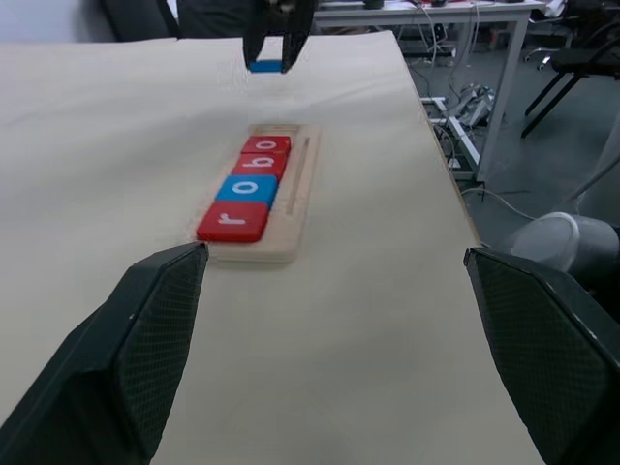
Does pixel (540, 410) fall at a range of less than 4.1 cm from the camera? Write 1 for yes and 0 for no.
0
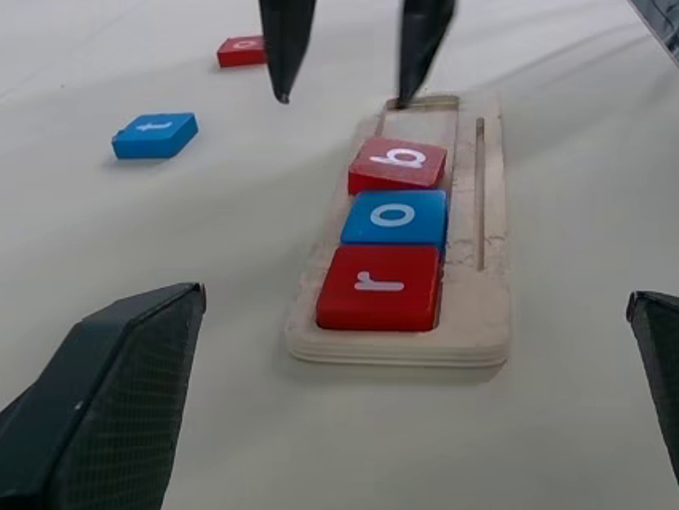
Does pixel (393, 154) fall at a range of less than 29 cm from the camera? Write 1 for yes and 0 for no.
1
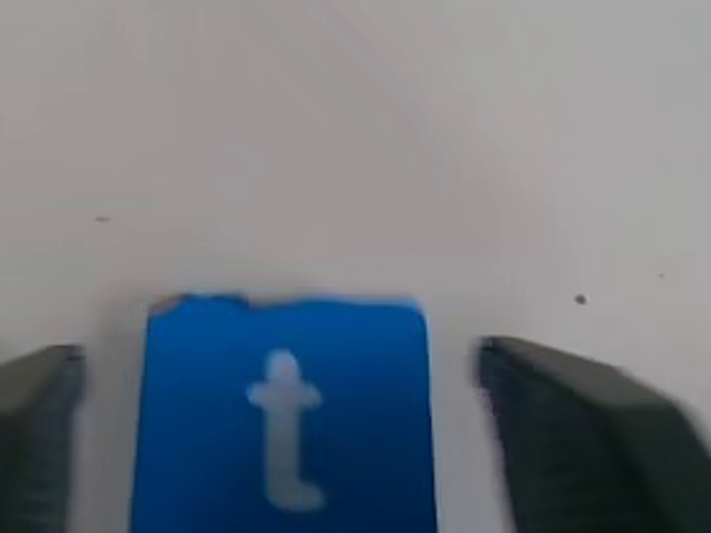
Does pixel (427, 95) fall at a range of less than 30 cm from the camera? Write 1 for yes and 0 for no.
1
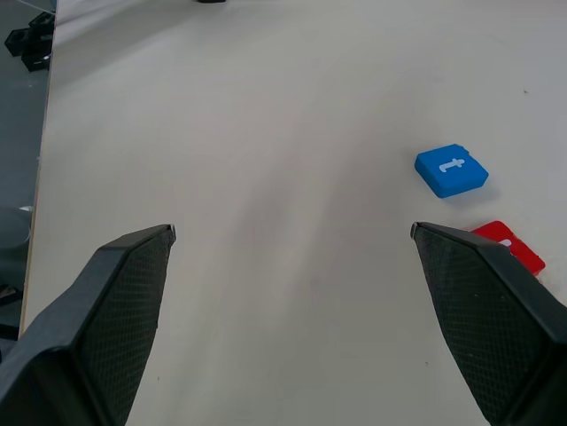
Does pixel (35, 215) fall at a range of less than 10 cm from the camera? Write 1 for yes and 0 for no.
0
